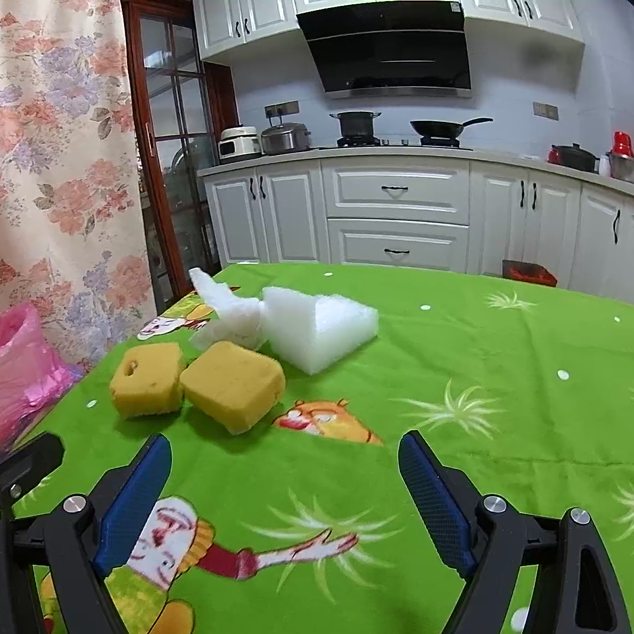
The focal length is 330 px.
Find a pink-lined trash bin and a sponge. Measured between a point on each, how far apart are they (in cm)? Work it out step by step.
Pink-lined trash bin: pixel (3, 366), depth ≈ 21.7 cm
Sponge: pixel (234, 383), depth ≈ 20.8 cm
Difference across the image ≈ 22.4 cm
Depth difference = 21.7 − 20.8 = 0.9 cm
Total distance = √(difference across the image² + depth difference²) = √(22.4² + 0.9²) = 22.4 cm
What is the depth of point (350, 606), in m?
0.111
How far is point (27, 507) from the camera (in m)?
0.167
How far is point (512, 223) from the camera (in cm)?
117.7
